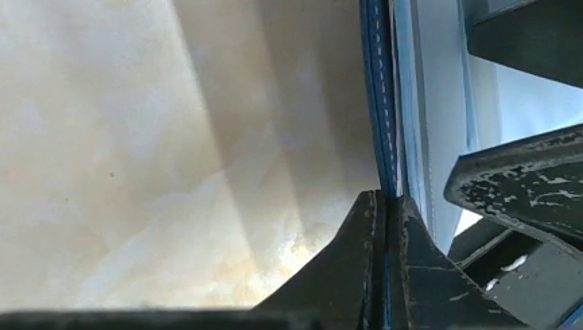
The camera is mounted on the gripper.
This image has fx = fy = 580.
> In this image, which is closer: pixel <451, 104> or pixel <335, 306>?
Pixel <335, 306>
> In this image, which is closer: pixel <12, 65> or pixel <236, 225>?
Pixel <12, 65>
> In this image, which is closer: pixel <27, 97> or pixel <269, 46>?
Pixel <27, 97>
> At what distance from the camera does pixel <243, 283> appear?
About 7.2 in
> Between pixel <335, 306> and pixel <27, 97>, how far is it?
About 3.6 in
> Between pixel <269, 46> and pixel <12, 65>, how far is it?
About 2.4 in
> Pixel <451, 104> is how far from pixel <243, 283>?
About 3.4 in
